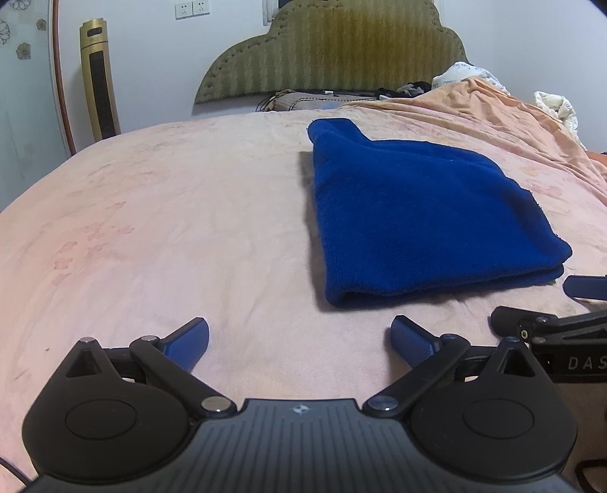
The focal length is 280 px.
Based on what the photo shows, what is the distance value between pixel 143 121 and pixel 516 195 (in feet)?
5.057

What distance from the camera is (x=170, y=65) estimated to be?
1088 mm

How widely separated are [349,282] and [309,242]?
0.226ft

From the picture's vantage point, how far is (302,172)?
31.9cm

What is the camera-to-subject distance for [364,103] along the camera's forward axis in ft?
2.227

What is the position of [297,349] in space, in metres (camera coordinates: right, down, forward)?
(0.001, 0.050, 0.137)

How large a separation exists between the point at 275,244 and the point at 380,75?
166.3 centimetres

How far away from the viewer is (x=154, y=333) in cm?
14.2

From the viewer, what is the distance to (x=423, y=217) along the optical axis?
179 mm

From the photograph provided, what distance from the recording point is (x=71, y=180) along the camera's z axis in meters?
0.364

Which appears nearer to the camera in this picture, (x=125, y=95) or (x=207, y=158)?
(x=207, y=158)

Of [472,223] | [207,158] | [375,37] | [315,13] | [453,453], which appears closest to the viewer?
[453,453]

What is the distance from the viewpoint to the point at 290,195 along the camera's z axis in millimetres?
273

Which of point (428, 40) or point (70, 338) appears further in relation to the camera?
point (428, 40)

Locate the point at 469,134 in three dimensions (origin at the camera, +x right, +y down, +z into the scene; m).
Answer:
(0.371, -0.247, 0.492)

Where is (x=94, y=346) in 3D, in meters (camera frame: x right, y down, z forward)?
(-0.069, 0.033, 0.075)

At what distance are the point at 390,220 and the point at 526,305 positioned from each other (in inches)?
4.71

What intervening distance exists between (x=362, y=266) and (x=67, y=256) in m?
0.251

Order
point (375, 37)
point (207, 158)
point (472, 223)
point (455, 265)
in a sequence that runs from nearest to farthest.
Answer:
point (455, 265) → point (472, 223) → point (207, 158) → point (375, 37)

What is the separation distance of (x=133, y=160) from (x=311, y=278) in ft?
1.303

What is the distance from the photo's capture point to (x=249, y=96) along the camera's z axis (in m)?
1.313

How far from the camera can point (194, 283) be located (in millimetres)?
177

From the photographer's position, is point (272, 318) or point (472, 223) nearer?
point (272, 318)
